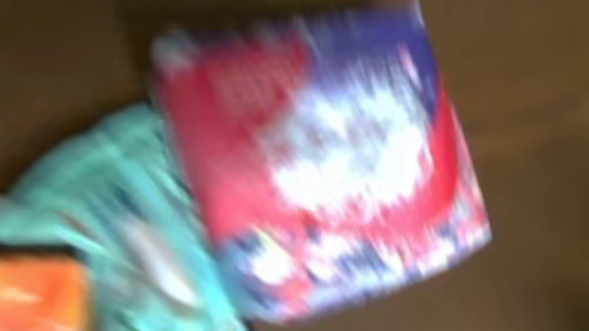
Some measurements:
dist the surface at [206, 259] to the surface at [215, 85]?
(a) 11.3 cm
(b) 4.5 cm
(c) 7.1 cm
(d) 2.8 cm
(c) 7.1 cm

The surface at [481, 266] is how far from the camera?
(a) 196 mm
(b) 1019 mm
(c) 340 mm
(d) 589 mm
(c) 340 mm

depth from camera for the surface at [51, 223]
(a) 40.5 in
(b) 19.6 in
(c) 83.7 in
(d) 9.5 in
(d) 9.5 in

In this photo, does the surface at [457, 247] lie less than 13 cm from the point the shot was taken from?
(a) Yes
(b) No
(b) No

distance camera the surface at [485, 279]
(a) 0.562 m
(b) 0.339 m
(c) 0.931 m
(b) 0.339 m

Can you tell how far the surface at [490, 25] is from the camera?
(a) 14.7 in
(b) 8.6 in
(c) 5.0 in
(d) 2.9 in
(a) 14.7 in

